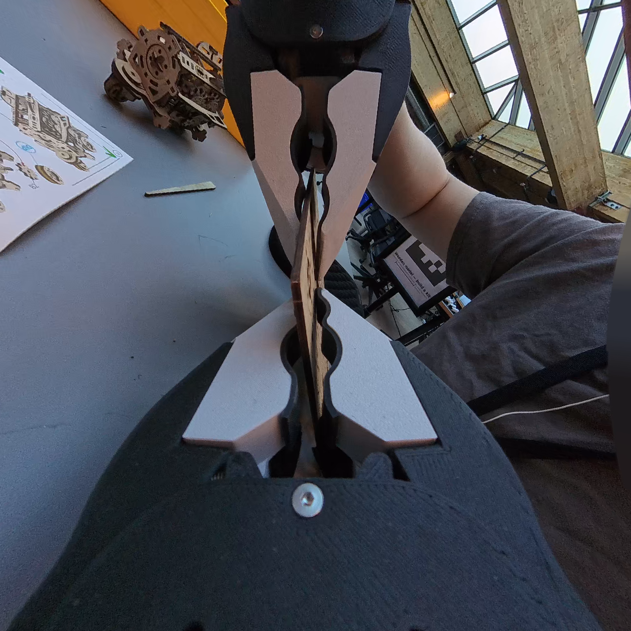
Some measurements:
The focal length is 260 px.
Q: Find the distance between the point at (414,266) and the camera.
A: 82.7 cm
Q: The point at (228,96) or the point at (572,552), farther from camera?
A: the point at (572,552)
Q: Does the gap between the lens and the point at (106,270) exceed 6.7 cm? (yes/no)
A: yes
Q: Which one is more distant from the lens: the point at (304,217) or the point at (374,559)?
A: the point at (304,217)
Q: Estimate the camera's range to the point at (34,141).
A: 16.3 cm
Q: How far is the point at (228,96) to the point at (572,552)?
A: 36.3 cm
